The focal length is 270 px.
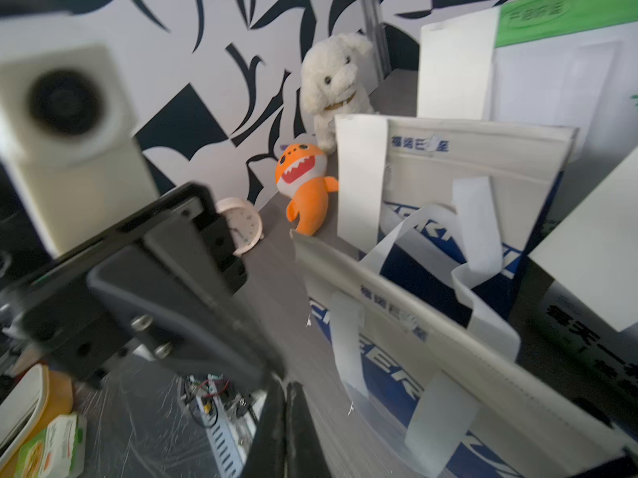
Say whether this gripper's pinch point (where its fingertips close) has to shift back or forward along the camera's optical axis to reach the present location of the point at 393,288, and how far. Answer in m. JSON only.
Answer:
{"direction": "forward", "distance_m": 0.074}

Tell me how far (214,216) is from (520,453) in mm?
199

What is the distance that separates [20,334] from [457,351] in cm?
19.3

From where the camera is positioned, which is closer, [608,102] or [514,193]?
[514,193]

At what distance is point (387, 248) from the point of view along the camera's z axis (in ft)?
0.72

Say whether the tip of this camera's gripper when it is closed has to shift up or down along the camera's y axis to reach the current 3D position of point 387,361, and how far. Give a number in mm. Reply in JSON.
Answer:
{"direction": "down", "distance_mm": 39}

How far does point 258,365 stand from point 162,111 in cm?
59.3

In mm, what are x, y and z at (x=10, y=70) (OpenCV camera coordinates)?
(-81, -41, 63)

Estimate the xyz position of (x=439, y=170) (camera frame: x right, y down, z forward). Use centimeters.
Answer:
(10.6, -5.7, 25.0)

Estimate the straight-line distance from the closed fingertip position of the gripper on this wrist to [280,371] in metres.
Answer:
0.009

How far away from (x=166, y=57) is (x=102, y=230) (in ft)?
1.73

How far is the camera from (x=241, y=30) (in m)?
0.55

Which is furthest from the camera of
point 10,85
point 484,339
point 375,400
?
point 375,400

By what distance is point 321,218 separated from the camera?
562 mm

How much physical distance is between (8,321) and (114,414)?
2.008 ft

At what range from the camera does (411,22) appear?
26.10 inches

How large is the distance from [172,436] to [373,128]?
55.7cm

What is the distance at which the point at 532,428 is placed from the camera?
0.421 ft

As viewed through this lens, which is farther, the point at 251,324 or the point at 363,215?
the point at 363,215

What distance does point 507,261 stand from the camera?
0.794 ft

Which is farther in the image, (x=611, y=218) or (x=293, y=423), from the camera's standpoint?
(x=611, y=218)

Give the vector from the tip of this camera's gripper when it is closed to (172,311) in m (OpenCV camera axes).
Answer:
(-0.048, -0.026, 0.003)

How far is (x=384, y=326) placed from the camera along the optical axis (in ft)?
0.63

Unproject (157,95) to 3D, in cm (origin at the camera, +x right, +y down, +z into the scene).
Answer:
(-31.9, -26.4, 50.2)

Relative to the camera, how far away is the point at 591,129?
27.6cm

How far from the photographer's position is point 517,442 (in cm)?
13.9

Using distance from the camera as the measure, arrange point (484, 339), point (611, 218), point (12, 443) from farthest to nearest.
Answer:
point (12, 443) → point (611, 218) → point (484, 339)
